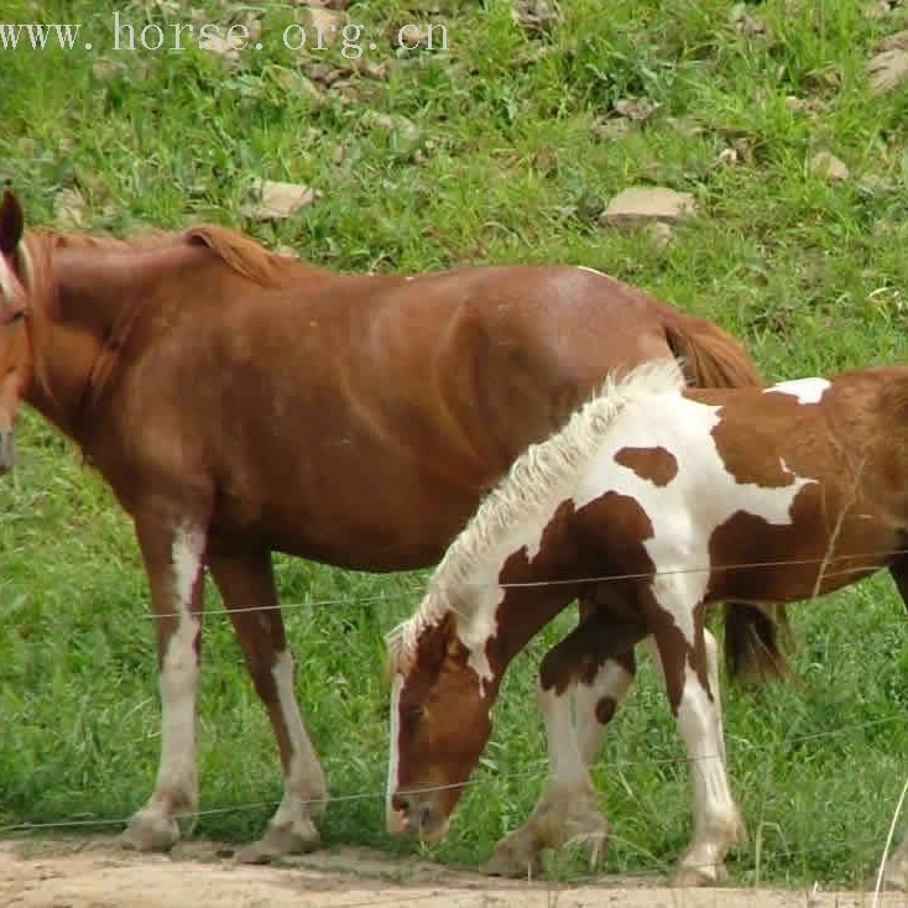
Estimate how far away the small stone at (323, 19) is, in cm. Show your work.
Edges: (304, 19), (344, 19)
Physical size ≈ 21.2 cm
Size in the image = 344 - 304 = 40 px
Focal length ≈ 2180 px
Depth = focal length × physical size / size in the image = 2180 × 21.2 / 40 = 1155.4 cm
